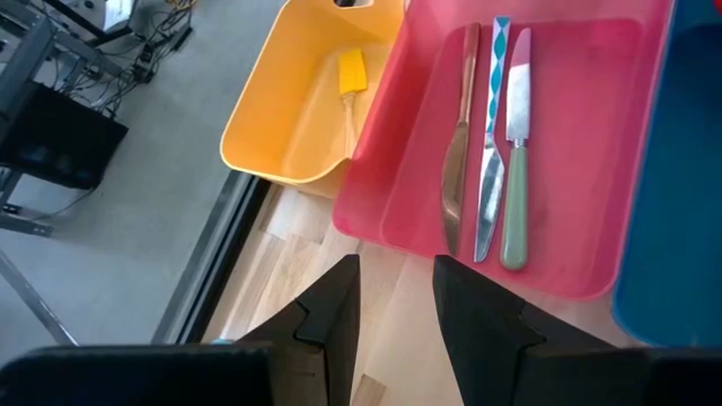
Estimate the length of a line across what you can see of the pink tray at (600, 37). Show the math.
True span ≈ 19.7 cm
Opposite edges: (376, 98), (641, 153)
Apparent span = sqrt((641 - 376)^2 + (153 - 98)^2) = 271 px
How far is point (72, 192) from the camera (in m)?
2.399
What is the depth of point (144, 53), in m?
2.459
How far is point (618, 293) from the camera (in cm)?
23.7
